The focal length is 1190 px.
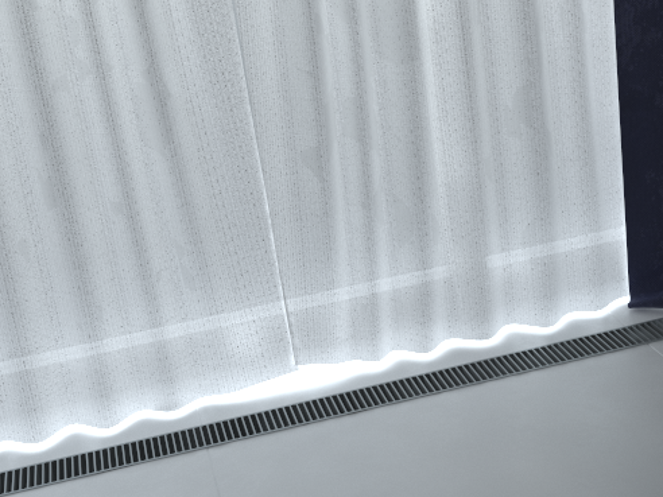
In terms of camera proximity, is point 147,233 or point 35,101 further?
point 147,233

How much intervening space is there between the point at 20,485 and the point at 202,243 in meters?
0.67

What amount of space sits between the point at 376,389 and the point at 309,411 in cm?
17

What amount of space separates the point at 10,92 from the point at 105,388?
0.72m

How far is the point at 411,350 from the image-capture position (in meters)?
2.98

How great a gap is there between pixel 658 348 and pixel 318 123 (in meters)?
0.97

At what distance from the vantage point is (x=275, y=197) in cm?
278

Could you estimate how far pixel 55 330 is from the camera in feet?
9.17

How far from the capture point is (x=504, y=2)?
2.76 m

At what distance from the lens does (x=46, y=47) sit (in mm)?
2542

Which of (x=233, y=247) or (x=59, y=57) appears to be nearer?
(x=59, y=57)

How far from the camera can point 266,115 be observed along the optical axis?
8.91ft

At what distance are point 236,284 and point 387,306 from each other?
0.39m

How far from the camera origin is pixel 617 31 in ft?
9.29

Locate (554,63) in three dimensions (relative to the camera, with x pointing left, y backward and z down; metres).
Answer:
(-0.54, -2.86, -0.45)

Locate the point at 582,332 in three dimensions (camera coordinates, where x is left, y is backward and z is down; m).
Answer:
(-0.63, -2.99, 0.21)

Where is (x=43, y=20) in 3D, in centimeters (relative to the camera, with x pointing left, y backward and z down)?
(62, -253, -49)

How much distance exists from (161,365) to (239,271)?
289mm

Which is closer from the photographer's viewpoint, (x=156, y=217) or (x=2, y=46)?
(x=2, y=46)

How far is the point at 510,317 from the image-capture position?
3051 millimetres

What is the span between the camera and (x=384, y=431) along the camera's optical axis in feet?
8.72
